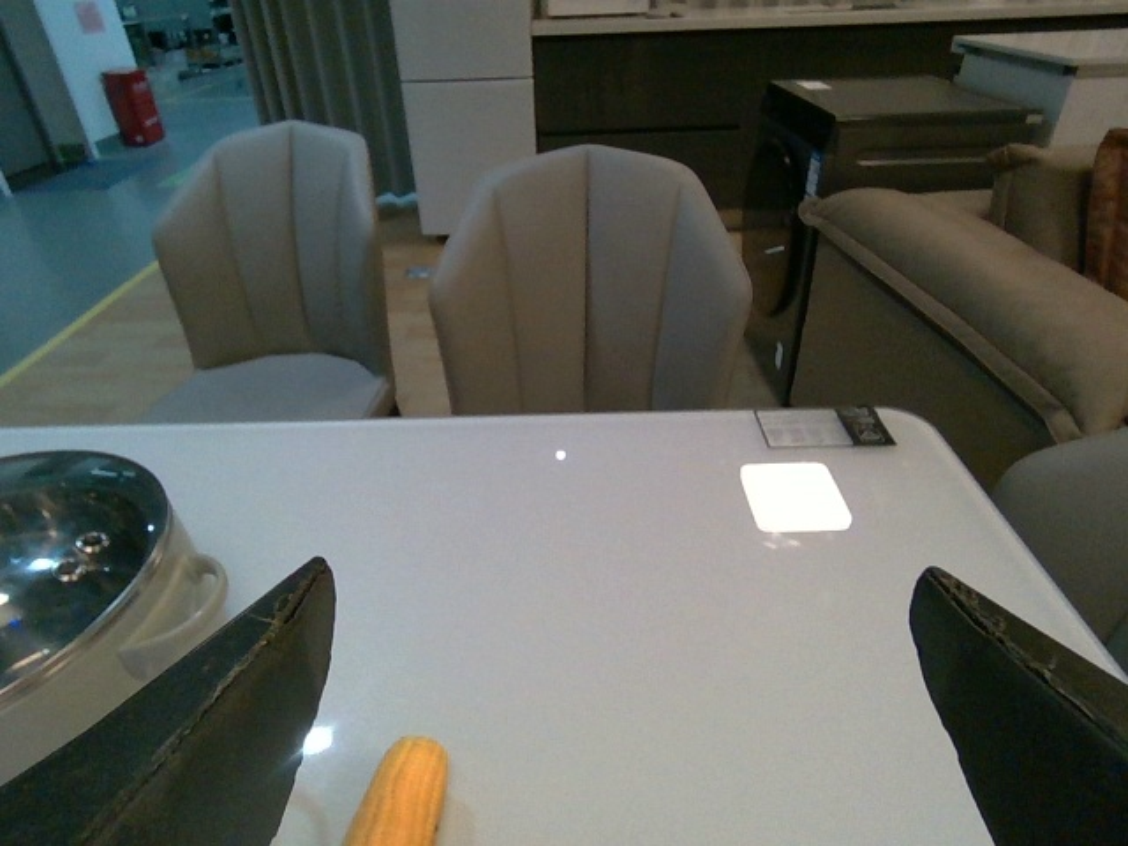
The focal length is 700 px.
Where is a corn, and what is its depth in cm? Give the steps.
Location: (397, 792)
Edge pixels: (368, 786), (443, 806)
Span in the image = √((443 − 368)² + (806 − 786)²) = 78 px
Actual span ≈ 4.3 cm
Depth = focal length × actual span / span in the image = 700 × 4.3 / 78 = 38.6 cm
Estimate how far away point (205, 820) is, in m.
0.070
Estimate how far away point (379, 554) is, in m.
0.627
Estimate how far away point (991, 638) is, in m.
0.083
